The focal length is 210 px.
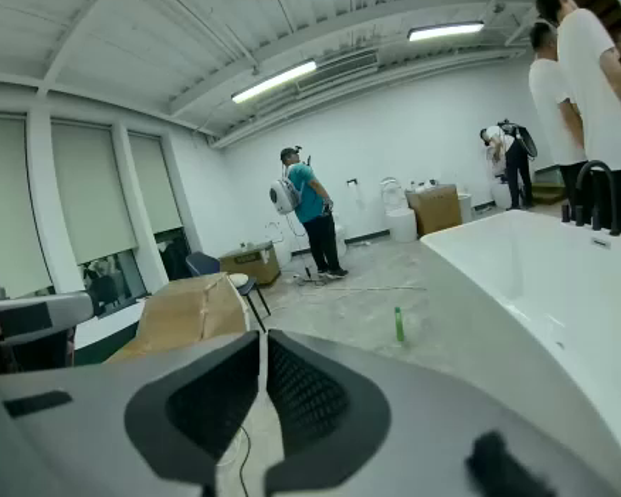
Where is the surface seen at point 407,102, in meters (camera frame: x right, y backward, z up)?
(1.798, -3.234, 2.458)

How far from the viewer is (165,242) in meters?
2.46

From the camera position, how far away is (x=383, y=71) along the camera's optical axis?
2.79 m

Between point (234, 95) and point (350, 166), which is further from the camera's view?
point (350, 166)

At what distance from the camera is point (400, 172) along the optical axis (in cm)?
357.1

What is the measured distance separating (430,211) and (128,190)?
392.1cm

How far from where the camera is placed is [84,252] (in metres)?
1.36

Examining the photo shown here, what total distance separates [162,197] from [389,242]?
11.411 feet

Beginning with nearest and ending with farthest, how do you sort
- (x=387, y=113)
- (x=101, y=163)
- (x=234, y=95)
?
1. (x=101, y=163)
2. (x=234, y=95)
3. (x=387, y=113)

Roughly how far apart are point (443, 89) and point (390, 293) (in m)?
3.72

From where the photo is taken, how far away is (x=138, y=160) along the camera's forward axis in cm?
211.6

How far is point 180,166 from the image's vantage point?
2664 millimetres

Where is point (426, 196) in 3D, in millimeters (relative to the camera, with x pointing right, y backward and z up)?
(1638, -2900, 699)

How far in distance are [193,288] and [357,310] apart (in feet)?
4.33

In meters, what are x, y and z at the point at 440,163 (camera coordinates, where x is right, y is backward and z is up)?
(2.291, -3.417, 1.398)

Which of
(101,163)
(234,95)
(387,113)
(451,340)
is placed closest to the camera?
(451,340)

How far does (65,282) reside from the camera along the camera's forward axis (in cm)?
106.4

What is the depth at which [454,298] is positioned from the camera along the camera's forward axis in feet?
3.01

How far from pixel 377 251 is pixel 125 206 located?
3.41m

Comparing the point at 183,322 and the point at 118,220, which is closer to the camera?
the point at 183,322

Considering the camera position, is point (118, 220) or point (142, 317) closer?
point (142, 317)

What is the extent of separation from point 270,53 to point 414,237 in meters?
3.13

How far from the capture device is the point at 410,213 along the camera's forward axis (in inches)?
120.95
